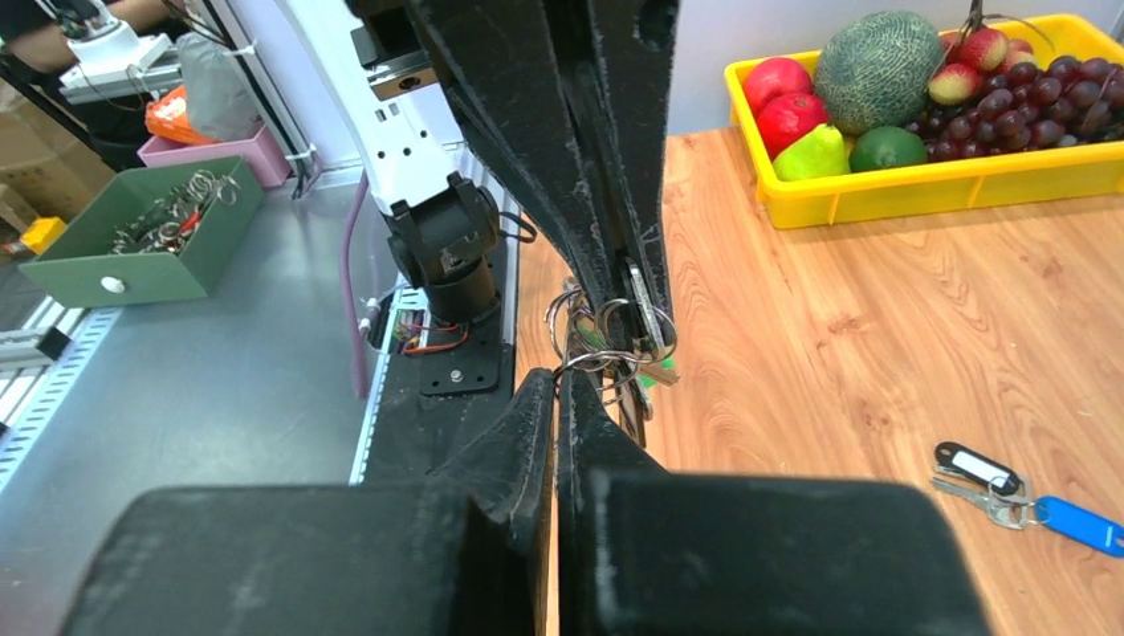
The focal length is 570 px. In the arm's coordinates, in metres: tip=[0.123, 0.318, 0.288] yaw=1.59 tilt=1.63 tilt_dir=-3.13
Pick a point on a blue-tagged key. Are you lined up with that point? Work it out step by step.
Blue-tagged key: pixel (1094, 530)
Where the gripper would land, going straight down: (533, 383)
Gap right in the image ≈ 0.296 m
Gap up in the image ≈ 0.049 m (as if seen from straight overhead; perspective puts the point's pixel below the landing spot)
Image right, in the arm's axes = (cos(yaw), sin(yaw)) = (cos(1.59), sin(1.59)) = (-0.019, 1.000)
Image up, in the arm's axes = (-sin(yaw), cos(yaw)) = (-1.000, -0.019)
Move = gap right × image right + gap up × image up = 0.296 × (-0.019, 1.000) + 0.049 × (-1.000, -0.019) = (-0.055, 0.295) m
New position = tip + move = (0.123, 0.318) + (-0.055, 0.295) = (0.068, 0.613) m
Length of the move = √((-0.055)² + 0.295²) = 0.300 m
Lined up (within 0.02 m)? 0.300 ≥ 0.02, so no
